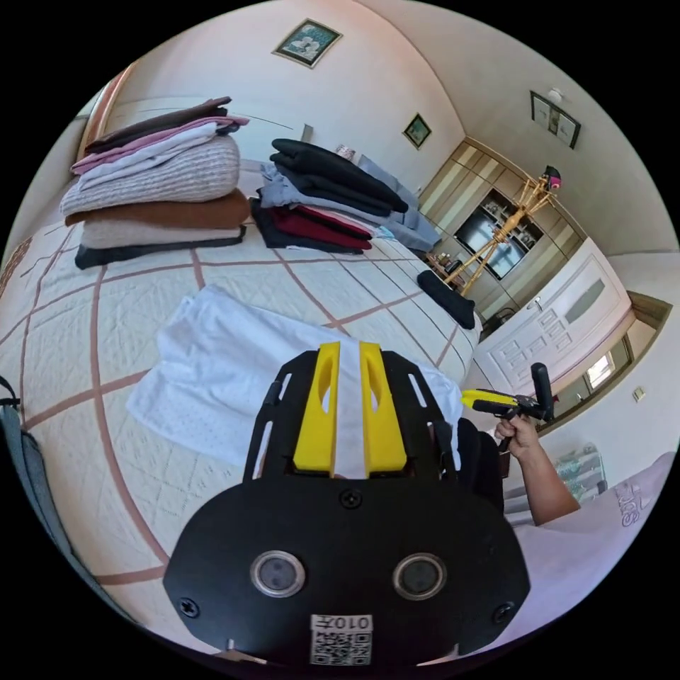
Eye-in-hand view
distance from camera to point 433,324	0.58 m
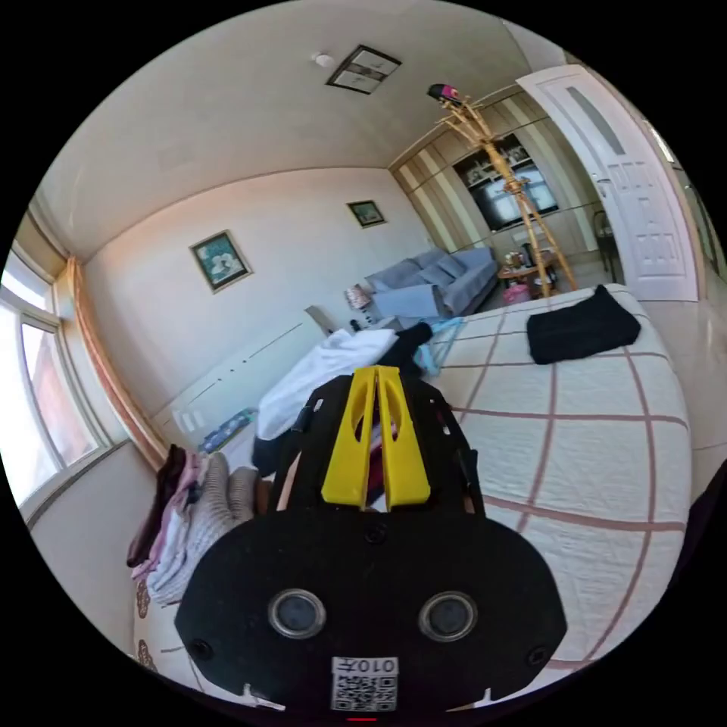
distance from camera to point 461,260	2.85 m
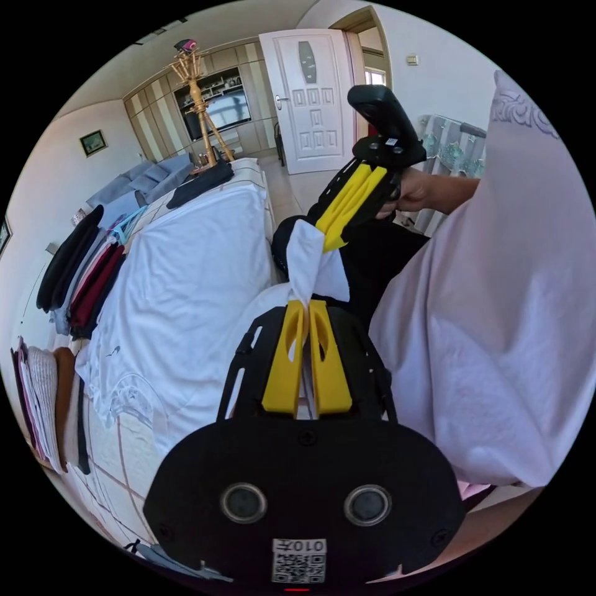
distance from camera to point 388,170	0.12 m
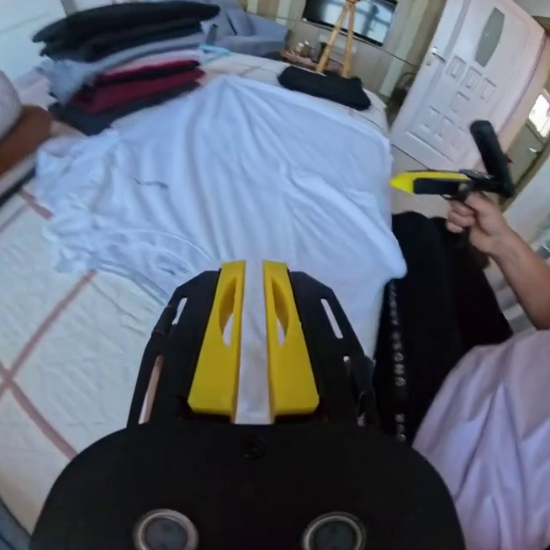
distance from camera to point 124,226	0.24 m
